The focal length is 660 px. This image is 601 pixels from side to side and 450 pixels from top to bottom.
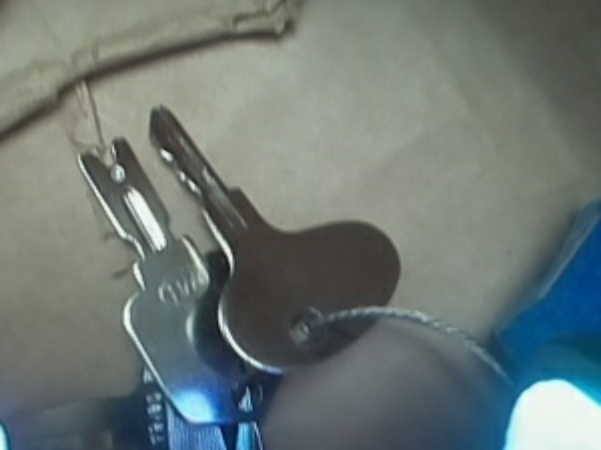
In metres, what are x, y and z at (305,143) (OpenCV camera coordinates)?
(0.001, -0.014, 0.113)

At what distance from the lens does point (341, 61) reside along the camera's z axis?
0.114 metres

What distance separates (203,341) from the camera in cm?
11.1

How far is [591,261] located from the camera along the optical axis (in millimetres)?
102

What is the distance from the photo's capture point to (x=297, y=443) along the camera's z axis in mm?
114

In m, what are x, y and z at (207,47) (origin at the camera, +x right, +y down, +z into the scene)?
(-0.016, -0.031, 0.112)

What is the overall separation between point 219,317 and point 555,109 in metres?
0.065

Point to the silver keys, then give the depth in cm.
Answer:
(215,319), 11.1 cm

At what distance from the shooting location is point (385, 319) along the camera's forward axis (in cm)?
11.4

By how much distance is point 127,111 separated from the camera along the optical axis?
0.365ft

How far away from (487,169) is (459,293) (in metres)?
0.021

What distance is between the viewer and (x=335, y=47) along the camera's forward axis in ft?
0.372

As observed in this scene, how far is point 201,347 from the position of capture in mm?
111

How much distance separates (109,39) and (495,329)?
0.081 metres
